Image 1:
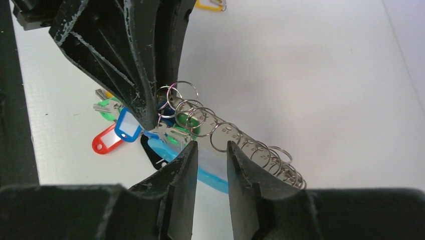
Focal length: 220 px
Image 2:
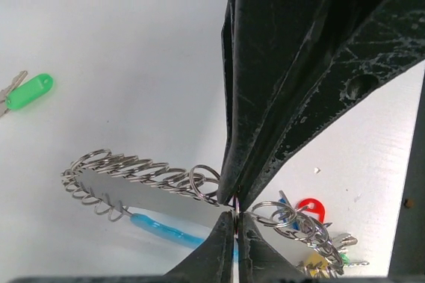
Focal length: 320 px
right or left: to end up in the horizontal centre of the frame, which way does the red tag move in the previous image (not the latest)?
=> right
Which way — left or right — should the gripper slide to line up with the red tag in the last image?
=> right
